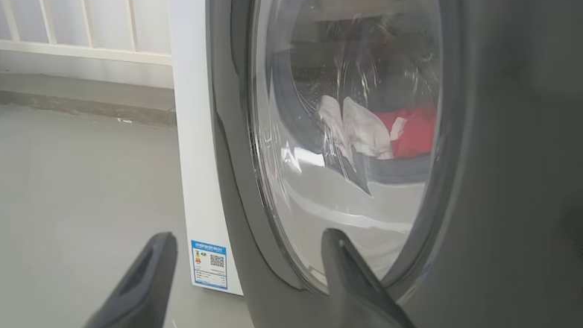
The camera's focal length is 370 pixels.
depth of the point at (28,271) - 23 in
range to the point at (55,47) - 48 in
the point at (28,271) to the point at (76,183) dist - 12 in
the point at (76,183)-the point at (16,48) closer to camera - The point at (76,183)
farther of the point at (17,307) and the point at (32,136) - The point at (32,136)
